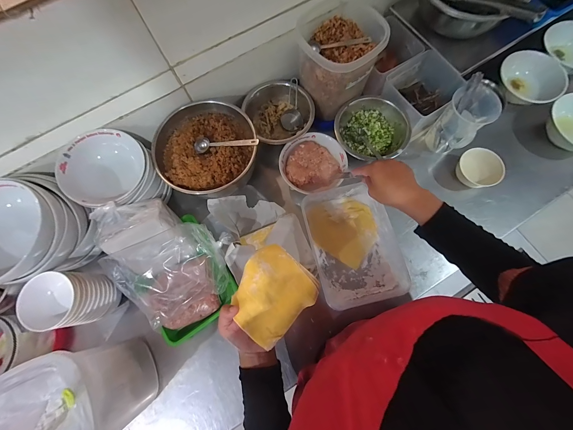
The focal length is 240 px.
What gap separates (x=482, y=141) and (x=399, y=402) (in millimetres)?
689

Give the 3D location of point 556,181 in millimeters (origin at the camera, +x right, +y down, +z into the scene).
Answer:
(619, -76, 559)

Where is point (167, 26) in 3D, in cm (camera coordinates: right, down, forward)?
(-22.0, -34.7, 45.0)

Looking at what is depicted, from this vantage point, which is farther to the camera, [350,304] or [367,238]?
[367,238]

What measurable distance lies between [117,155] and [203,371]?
0.467 metres

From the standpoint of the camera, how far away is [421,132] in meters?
0.615

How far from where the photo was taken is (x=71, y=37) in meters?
0.388

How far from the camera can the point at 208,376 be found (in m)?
0.491

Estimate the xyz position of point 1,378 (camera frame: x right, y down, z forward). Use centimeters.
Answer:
(-38.1, 21.8, 32.5)

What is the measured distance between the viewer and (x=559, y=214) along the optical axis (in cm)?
132.9

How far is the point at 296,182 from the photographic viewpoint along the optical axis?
1.807 ft

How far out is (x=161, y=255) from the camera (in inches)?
18.63

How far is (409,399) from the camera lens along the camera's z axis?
0.179 metres

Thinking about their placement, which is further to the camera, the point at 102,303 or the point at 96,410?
the point at 102,303

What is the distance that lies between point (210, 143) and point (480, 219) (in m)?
0.631

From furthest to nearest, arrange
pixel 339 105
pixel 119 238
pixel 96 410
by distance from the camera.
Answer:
pixel 339 105 > pixel 119 238 > pixel 96 410

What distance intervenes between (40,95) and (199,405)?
2.113 ft

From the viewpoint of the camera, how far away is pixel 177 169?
49.6 cm

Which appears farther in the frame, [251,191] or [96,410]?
[251,191]

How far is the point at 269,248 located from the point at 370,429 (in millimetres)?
260

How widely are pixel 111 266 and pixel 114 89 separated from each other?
34.4 cm

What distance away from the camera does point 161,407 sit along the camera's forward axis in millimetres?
483

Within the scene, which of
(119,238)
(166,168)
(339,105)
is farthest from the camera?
(339,105)
